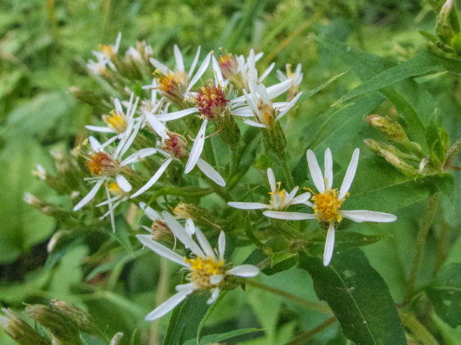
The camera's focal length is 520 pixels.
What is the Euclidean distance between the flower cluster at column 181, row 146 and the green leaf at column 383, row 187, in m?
0.046 m
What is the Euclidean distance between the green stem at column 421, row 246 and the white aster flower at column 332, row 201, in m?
0.048 m
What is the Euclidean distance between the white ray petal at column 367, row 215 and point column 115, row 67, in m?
0.101 m
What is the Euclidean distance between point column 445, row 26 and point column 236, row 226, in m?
0.067 m
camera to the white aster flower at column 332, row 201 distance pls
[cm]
11.2 cm
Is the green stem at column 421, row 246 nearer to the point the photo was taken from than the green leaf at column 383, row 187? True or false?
False
